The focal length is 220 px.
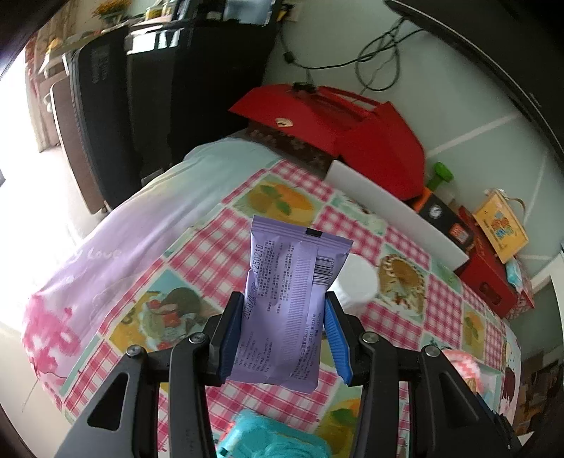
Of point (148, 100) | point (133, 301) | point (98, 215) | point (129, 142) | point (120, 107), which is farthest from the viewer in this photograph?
point (98, 215)

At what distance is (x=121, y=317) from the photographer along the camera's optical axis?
18.4cm

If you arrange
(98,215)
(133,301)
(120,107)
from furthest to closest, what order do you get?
(98,215) > (120,107) > (133,301)

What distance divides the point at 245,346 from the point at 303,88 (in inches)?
26.81

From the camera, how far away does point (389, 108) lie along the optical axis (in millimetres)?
477

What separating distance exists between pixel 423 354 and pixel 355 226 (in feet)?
1.062

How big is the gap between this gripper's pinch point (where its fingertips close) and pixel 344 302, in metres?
0.071

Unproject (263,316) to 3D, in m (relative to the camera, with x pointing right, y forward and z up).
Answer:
(-0.010, 0.113, -0.040)

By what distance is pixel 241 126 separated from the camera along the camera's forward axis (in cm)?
62.9

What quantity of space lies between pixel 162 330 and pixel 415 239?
50.7 cm

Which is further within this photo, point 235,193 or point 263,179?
point 263,179

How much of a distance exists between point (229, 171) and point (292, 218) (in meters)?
0.143

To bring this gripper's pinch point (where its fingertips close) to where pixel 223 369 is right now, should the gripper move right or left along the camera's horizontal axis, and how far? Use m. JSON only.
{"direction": "left", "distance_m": 0.021}

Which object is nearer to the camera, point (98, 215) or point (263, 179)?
point (263, 179)

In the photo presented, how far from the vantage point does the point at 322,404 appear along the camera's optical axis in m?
0.195

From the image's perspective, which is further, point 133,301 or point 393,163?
point 393,163

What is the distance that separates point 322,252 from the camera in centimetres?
12.5

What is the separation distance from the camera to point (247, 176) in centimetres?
36.9

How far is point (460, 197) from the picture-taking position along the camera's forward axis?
55.5cm

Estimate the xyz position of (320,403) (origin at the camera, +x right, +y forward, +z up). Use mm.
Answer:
(45, 195, -185)

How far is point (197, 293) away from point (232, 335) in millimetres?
163

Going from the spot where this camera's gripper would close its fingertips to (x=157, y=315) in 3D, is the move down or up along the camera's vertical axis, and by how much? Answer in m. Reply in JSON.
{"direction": "down", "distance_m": 0.046}

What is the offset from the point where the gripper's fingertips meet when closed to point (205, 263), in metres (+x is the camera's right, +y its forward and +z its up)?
(-0.094, 0.126, 0.009)

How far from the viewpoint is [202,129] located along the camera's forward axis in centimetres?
52.6

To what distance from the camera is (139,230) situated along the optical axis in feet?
0.827

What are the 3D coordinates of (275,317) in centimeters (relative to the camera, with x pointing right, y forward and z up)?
(-0.3, 11.3, -4.1)

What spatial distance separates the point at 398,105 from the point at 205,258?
2.240 feet
